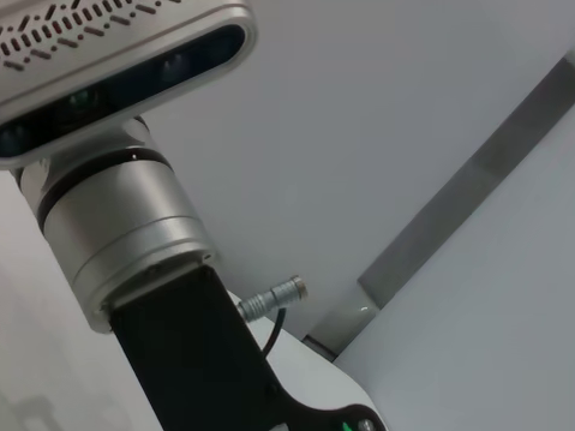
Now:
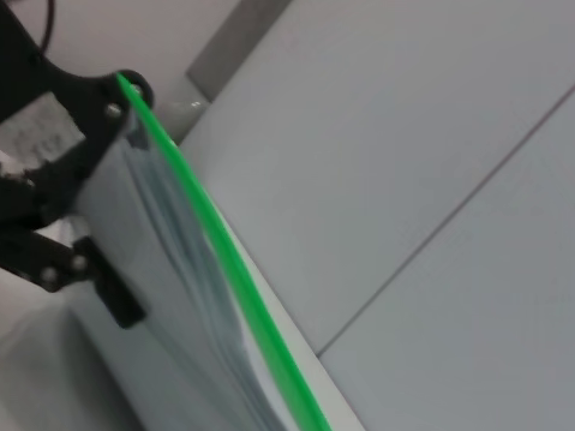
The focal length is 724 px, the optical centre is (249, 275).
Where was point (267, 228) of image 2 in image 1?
out of view
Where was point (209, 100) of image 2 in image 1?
[378, 306]
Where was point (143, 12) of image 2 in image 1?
[321, 229]
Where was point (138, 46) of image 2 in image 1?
[314, 258]
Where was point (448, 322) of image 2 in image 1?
out of view
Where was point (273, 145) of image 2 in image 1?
[448, 362]
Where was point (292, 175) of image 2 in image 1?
[471, 398]
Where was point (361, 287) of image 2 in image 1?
out of view
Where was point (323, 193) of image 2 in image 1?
[509, 424]
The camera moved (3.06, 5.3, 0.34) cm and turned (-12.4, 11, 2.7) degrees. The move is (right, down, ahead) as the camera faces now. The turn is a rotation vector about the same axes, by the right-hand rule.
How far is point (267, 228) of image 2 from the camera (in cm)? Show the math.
In image 1: out of view, so can't triangulate
Depth ≈ 69.0 cm
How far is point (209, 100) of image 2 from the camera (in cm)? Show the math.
In image 1: (378, 306)
Lens distortion: small
Without the rotation = (378, 306) rotated by (12.4, -11, -2.7) degrees = (236, 145)
Parallax in y = 145 − 100 = 45 px
Pixels from centre = 145 − 275 = -130 px
Depth = (focal length × move down − pixels from centre × move ahead) ÷ parallax = (724 × 5.3 − (-130) × 0.34) ÷ 45 = (3837.2 − (-44.2)) ÷ 45 = 3881.4 ÷ 45 = 86.3 cm
